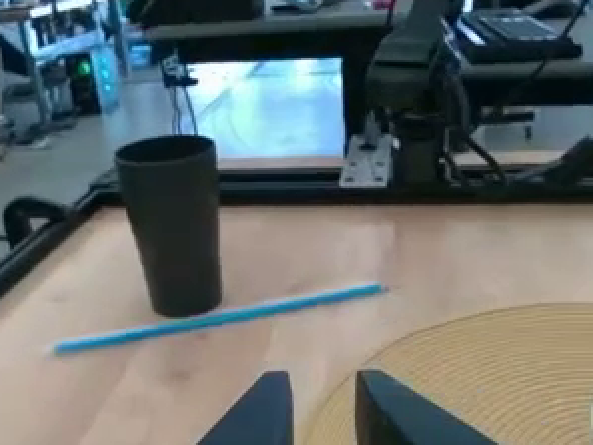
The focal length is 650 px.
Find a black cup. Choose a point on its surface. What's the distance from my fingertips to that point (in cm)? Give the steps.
Where the fingertips would meet: at (319, 393), depth ≈ 11.0 cm
Black cup: at (166, 164), depth ≈ 45.3 cm
Forward = object depth - fingertip depth = 45.3 - 11.0 = 34.3 cm
Right of the fingertips ≈ -7.5 cm
Down from the fingertips ≈ -10.0 cm
Straight-line distance = sqrt(forward^2 + right^2 + down^2) = sqrt(34.3^2 + (-7.5)^2 + (-10.0)^2) = 36.5 cm
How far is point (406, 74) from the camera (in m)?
0.63
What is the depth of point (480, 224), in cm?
62.5
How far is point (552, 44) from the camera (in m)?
0.93
